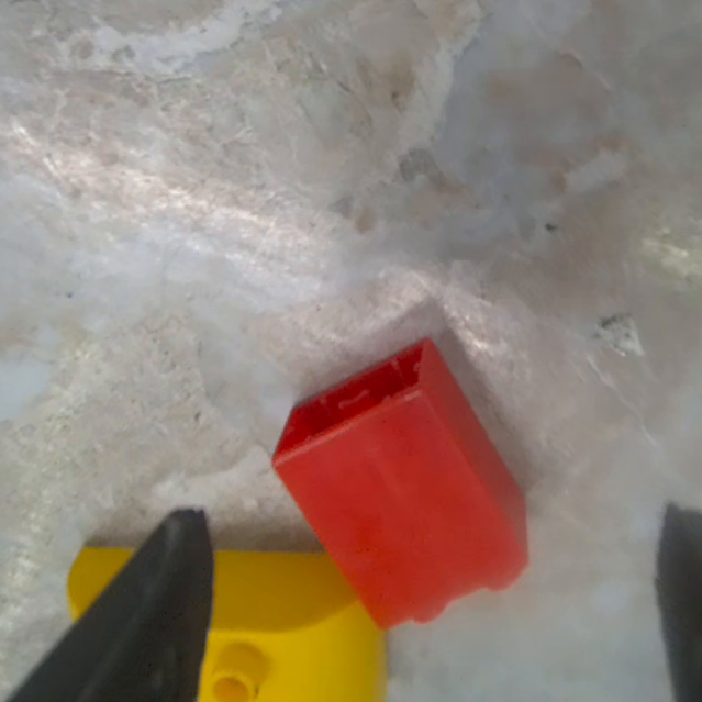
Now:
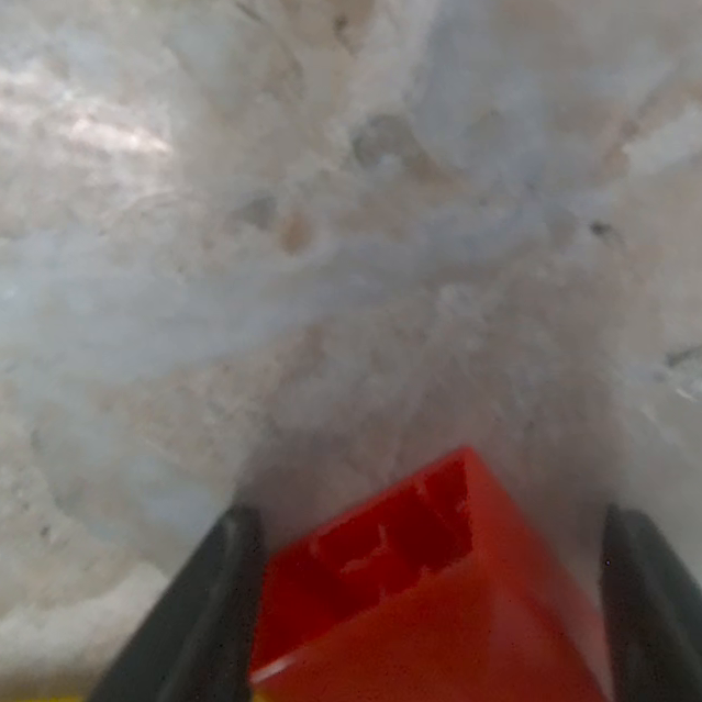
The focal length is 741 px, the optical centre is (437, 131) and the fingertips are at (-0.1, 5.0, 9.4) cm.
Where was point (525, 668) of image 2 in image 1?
[461, 499]
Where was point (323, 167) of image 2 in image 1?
[382, 179]
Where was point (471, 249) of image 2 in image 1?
[470, 237]
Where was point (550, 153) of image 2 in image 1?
[518, 176]
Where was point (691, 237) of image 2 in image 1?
[611, 237]
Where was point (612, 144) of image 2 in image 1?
[556, 173]
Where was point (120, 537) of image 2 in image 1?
[243, 425]
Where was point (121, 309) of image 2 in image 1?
[259, 263]
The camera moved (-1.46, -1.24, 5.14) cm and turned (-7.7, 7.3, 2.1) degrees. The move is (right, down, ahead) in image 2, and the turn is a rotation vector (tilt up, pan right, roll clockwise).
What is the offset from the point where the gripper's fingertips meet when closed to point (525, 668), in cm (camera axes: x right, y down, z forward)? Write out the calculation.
Match in image 1: (461, 499)
Lens distortion: small
Corrected for the turn = (461, 499) rotated by (7.7, -7.3, -2.1) degrees = (379, 383)
Parallax in y = 383 - 668 = -285 px
Pixels from centre = 383 - 131 = 252 px
Depth = (focal length · move down - pixels from centre · move ahead) / parallax = (741 · (-1.24) - 252 · 5.14) / (-285) = (-918.84 - 1295.28) / (-285) = -2214.12 / (-285) = 7.8 cm
Right of the camera ≈ 0.9 cm
Down from the camera ≈ 5.3 cm
Offset = (right, down, depth) - fingertips = (0.9, 5.3, 7.8) - (-0.1, 5.0, 9.4) = (1.0, 0.3, -1.6) cm
Between the fingers? yes
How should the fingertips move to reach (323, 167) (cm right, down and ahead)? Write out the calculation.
Match in image 1: (382, 179)
Lens distortion: small
Corrected for the turn = (382, 179) rotated by (7.7, -7.3, -2.1) degrees = (285, 83)
Parallax in y = 83 - 167 = -84 px
Pixels from centre = 83 - 131 = -48 px
Depth = (focal length · move down - pixels from centre · move ahead) / parallax = (741 · (-1.24) - (-48) · 5.14) / (-84) = (-918.84 - (-246.72)) / (-84) = -672.12 / (-84) = 8.0 cm
Right of the camera = (x - centre x) · depth / focal length = (323 - 437) · 8.0 / 741 = -1.2 cm
Down from the camera = (y - centre y) · depth / focal length = (167 - 131) · 8.0 / 741 = 0.4 cm
Offset = (right, down, depth) - fingertips = (-1.2, 0.4, 8.0) - (-0.1, 5.0, 9.4) = (-1.1, -4.6, -1.4) cm
Between the fingers? no
